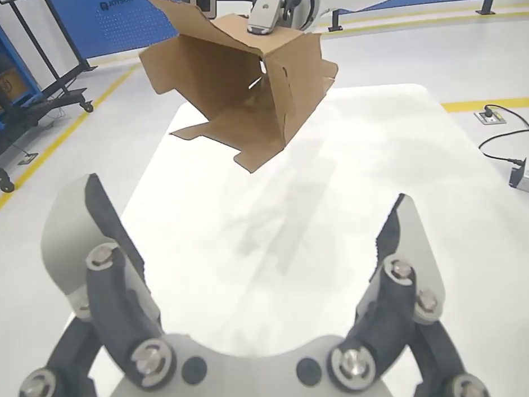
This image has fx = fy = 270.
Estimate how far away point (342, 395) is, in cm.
5.3
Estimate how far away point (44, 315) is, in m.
0.995
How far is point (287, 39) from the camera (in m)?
0.218
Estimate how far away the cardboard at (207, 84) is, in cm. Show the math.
True size: about 15.6 cm
Endpoints: (145, 70), (314, 110)
Size in pixels = sqrt((314 - 145)^2 + (110 - 70)^2) = 174 px
Depth = focal length * true size / size in pixels = 270 * 15.6 / 174 = 24.2 cm
